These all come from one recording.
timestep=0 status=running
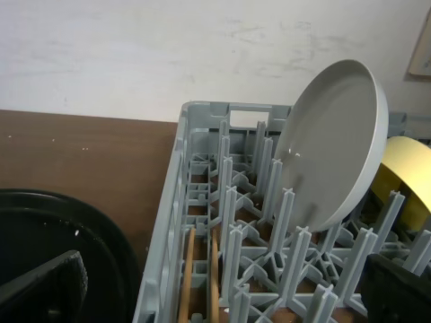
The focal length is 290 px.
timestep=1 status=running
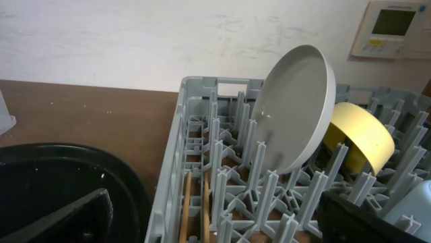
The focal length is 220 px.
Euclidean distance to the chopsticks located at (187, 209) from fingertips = 193 mm
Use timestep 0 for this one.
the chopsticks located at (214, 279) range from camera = 270 mm
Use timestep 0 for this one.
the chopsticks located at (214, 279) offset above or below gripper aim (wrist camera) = down by 141 mm
